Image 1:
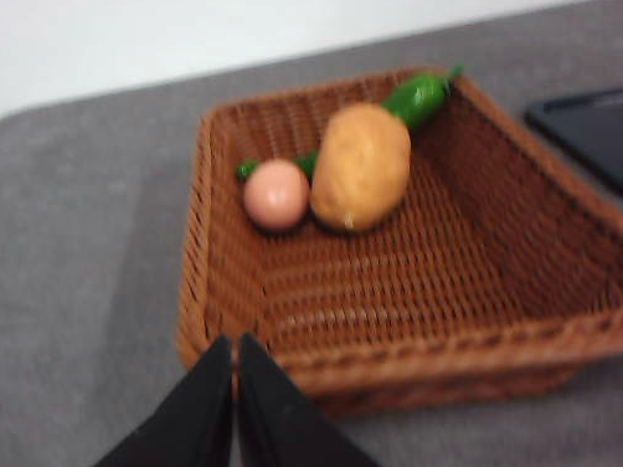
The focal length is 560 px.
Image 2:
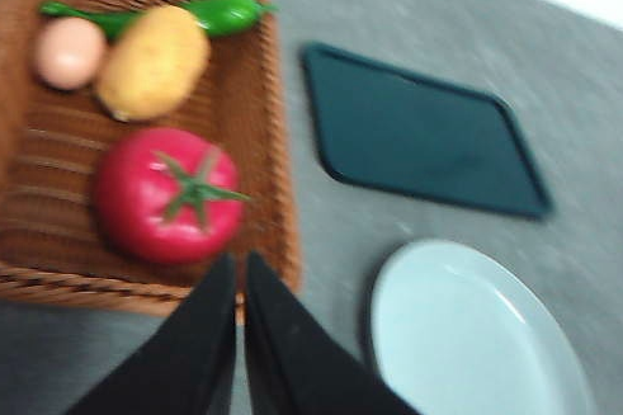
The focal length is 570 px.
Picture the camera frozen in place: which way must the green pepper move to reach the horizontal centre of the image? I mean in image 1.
left
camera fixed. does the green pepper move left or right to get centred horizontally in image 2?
right
